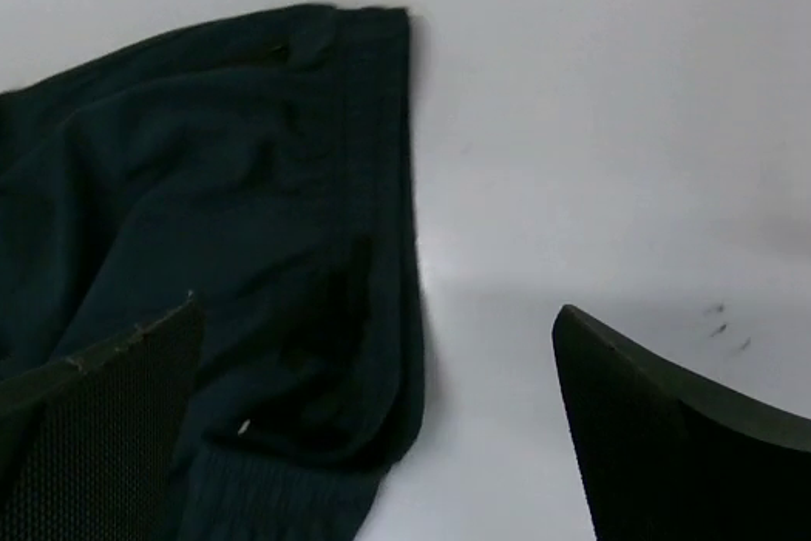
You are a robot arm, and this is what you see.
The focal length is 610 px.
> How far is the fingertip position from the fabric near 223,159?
I'd put it at 22.4 centimetres.
